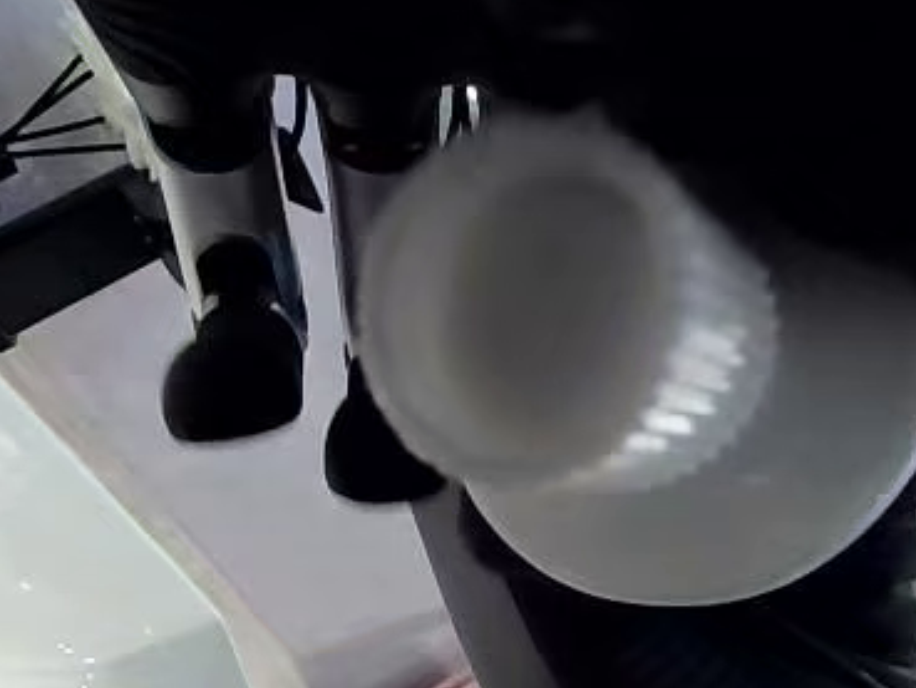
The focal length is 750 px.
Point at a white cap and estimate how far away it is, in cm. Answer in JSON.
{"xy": [597, 376], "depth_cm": 6.4}
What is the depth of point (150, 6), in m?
0.063
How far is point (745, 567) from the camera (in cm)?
8.2
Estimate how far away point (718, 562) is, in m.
0.083
